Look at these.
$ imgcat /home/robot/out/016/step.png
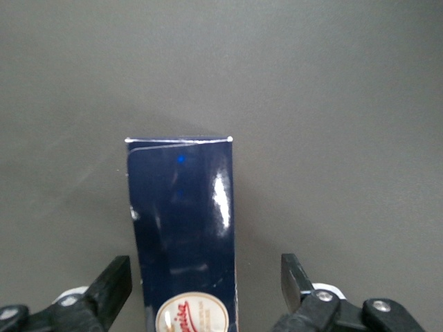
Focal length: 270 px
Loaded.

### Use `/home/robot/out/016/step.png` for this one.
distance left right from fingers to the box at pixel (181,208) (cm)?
0.6 centimeters left, roughly.

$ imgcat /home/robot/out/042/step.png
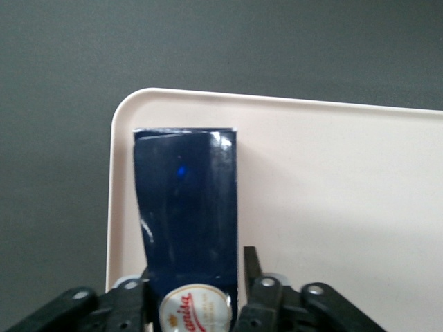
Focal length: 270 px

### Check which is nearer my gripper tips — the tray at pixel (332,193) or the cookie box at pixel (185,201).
The cookie box is nearer.

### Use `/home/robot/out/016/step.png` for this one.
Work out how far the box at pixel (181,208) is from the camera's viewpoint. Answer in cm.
Depth: 11.8 centimeters.

